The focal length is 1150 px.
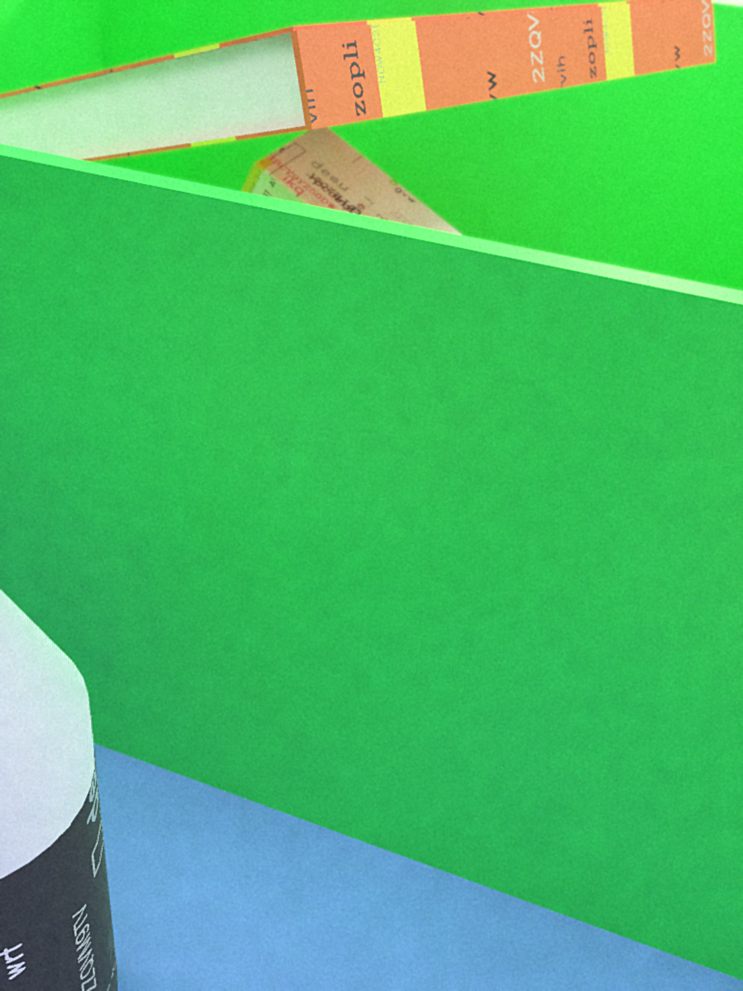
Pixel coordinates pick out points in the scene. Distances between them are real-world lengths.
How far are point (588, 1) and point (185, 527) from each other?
305 millimetres

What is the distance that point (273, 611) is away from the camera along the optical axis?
0.918 ft

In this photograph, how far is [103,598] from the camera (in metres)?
0.301

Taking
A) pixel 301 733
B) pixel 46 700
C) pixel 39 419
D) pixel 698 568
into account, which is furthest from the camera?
pixel 301 733

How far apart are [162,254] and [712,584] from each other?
0.131m

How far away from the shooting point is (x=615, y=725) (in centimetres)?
25.7

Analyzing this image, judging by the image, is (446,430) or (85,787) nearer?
(85,787)

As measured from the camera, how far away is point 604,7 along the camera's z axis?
34.0 cm

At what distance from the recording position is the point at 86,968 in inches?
8.92

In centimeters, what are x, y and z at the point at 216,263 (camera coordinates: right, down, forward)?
(-3.2, -4.7, 23.6)

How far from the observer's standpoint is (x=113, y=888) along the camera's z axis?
11.55 inches

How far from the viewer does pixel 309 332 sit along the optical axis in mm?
236

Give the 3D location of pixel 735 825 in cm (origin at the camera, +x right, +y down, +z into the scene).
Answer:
(8.2, 7.4, 25.8)

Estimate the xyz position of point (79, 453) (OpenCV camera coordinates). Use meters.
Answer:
(-0.070, -0.010, 0.278)

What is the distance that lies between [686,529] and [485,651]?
0.058m

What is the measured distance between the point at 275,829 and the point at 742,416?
174mm

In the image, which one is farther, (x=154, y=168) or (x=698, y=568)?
(x=154, y=168)

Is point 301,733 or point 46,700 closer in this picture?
point 46,700

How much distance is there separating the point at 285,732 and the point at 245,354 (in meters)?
0.107

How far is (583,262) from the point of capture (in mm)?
211

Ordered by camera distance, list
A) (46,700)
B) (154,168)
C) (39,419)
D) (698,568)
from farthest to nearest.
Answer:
(154,168), (39,419), (698,568), (46,700)

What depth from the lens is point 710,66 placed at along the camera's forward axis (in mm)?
455

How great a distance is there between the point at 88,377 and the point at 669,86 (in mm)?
305
